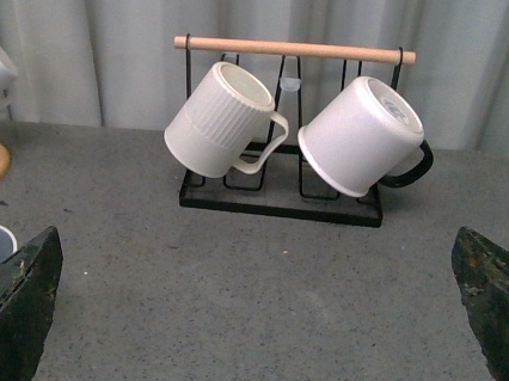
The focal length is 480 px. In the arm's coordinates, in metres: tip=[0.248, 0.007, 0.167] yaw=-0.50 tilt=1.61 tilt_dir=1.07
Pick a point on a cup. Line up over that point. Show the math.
Cup: pixel (230, 105)
Where the gripper would land: below the picture
Error right in the picture ≈ 0.008 m
Error up in the picture ≈ 0.335 m
Picture right, in the arm's axes = (cos(yaw), sin(yaw)) = (cos(-0.50), sin(-0.50)) = (0.878, -0.479)
Picture up, in the arm's axes = (-sin(yaw), cos(yaw)) = (0.479, 0.878)
Move = error right * picture right + error up * picture up = 0.008 * (0.878, -0.479) + 0.335 * (0.479, 0.878) = (0.167, 0.290) m
New position = tip + move = (0.248, 0.007) + (0.167, 0.290) = (0.415, 0.297) m
Distance to move = sqrt(0.167^2 + 0.290^2) = 0.335 m
Lined up to begin with (within 0.02 m)? 0.335 >= 0.02, so no
